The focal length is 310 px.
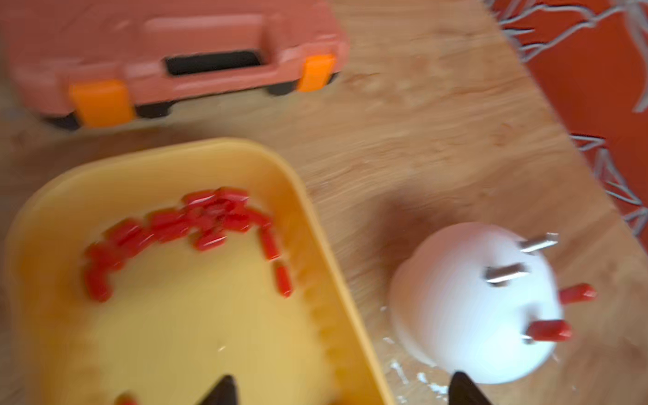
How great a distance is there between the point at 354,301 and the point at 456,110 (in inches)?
11.97

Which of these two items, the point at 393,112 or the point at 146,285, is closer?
the point at 146,285

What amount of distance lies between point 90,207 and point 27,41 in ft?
0.37

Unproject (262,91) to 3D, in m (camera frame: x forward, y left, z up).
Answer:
(0.338, 0.064, 0.109)

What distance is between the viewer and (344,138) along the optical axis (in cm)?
35.0

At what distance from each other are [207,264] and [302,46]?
20.5 cm

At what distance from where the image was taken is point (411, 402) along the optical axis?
0.866 ft

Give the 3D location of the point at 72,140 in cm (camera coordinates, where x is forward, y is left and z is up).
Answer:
(25.9, 19.8, 4.5)

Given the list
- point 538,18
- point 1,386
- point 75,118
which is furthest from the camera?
point 538,18

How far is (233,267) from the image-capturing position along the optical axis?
25.9cm

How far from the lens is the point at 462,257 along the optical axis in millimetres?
222

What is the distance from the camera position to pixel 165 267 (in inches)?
9.59

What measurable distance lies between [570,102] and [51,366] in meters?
0.79

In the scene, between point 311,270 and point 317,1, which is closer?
point 311,270

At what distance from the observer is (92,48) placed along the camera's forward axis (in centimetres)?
23.3

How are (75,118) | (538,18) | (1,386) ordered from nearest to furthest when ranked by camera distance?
(1,386) → (75,118) → (538,18)

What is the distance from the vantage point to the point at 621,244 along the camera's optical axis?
44.7cm

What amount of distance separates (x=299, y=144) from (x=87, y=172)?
0.592 ft

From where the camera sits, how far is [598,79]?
1.754ft

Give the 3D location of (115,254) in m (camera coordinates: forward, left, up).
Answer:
(0.232, 0.150, -0.036)

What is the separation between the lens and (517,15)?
620 millimetres

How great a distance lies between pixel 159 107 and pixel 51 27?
76 mm

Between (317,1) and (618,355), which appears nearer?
(317,1)
